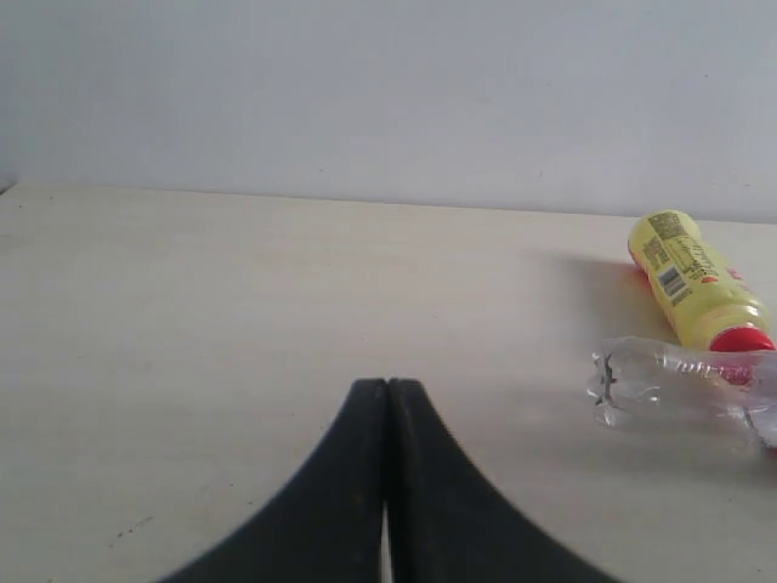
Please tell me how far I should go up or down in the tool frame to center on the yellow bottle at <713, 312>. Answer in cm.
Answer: down by 11.8
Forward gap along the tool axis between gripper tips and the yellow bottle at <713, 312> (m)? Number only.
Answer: 0.304
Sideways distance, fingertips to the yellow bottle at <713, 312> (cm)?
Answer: right by 24.0
